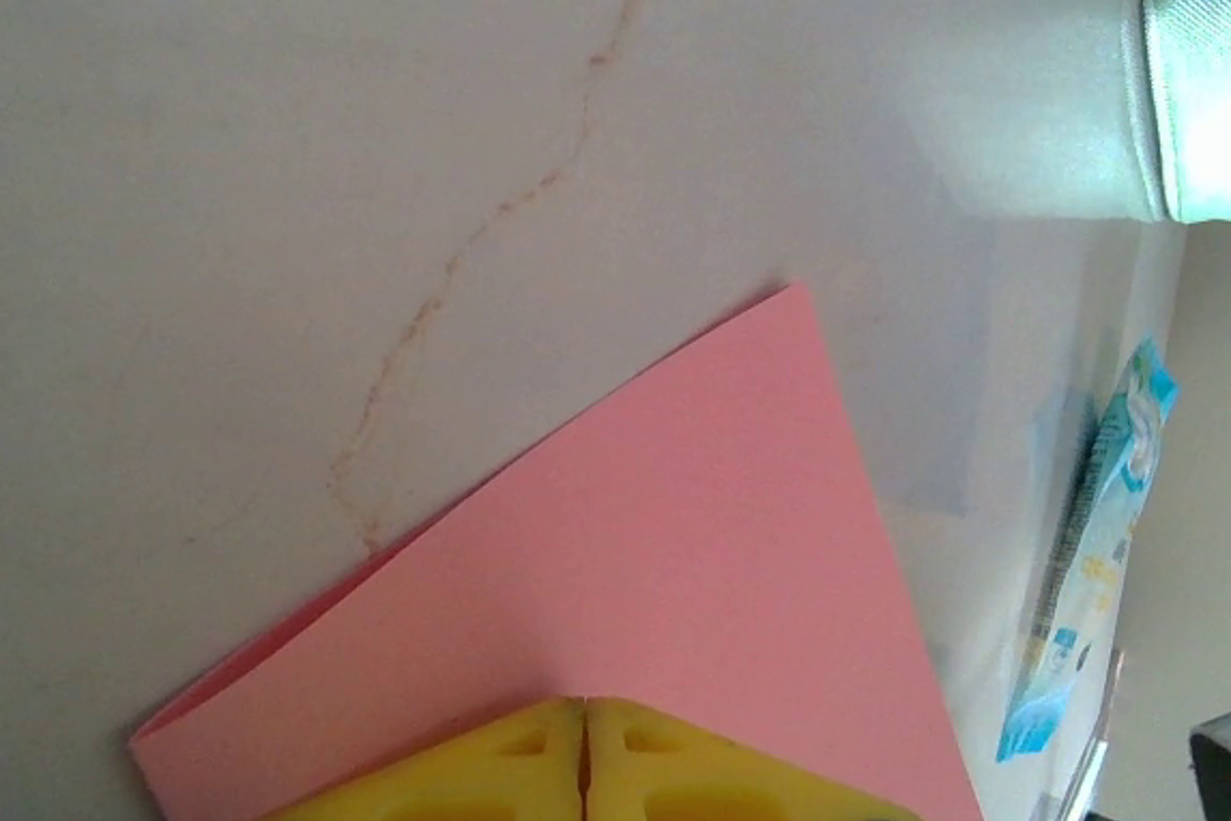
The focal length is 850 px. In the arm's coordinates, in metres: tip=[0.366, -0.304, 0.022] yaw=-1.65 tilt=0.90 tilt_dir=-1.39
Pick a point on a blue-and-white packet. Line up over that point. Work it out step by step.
Blue-and-white packet: at (1090, 557)
Where the gripper would land: (555, 728)
Error right in the picture ≈ 0.296 m
Error up in the picture ≈ -0.075 m, after correcting for the viewing angle (in raw pixels, the point is above the landing spot)
Picture right, in the arm's axes = (cos(yaw), sin(yaw)) = (cos(-1.65), sin(-1.65)) = (-0.079, -0.997)
Picture up, in the arm's axes = (-sin(yaw), cos(yaw)) = (0.997, -0.079)
Move = error right × picture right + error up × picture up = 0.296 × (-0.079, -0.997) + (-0.075) × (0.997, -0.079) = (-0.098, -0.289) m
Target = tip + move = (0.366, -0.304) + (-0.098, -0.289) = (0.268, -0.593) m
Distance to move = √((-0.098)² + (-0.289)²) = 0.305 m
Lined up to begin with (within 0.02 m)? 0.305 ≥ 0.02, so no
